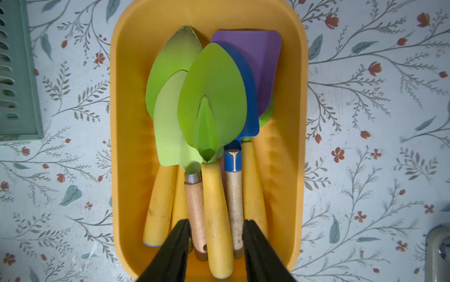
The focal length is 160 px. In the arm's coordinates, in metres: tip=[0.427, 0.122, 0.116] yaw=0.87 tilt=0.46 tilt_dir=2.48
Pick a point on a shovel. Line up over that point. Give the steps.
Shovel: pixel (213, 100)
Going straight down, the gripper lands at: (220, 197)
Offset right in the image: about -0.006 m
Offset up in the image: about 0.080 m
Image right, in the arm's axes = (cos(yaw), sin(yaw)) = (cos(0.87), sin(0.87)) = (0.645, 0.764)
Image up, in the arm's axes = (-sin(yaw), cos(yaw)) = (-0.764, 0.645)
Move = offset right * image right + offset up * image up = -0.006 * (0.645, 0.764) + 0.080 * (-0.764, 0.645) = (-0.065, 0.047) m
Target = tip + move = (0.427, 0.122) + (-0.065, 0.047) = (0.362, 0.169) m
Distance to move = sqrt((-0.065)^2 + 0.047^2) = 0.080 m
Lined up before moving (within 0.02 m)? 0.080 >= 0.02, so no
